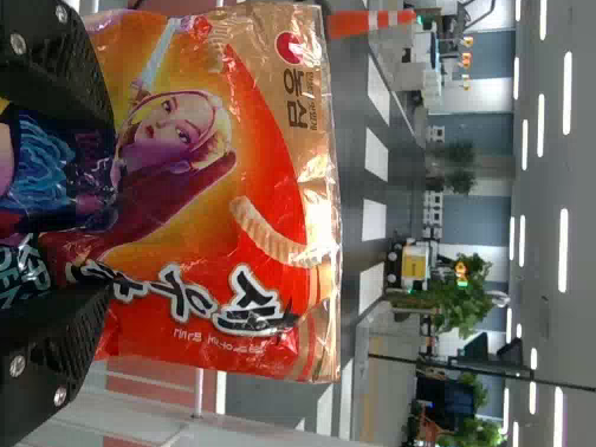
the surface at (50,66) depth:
4.8 in
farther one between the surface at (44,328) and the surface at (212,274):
the surface at (212,274)
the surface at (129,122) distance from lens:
6.5 in
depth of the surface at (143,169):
6.6 in
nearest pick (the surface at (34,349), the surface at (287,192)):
the surface at (34,349)
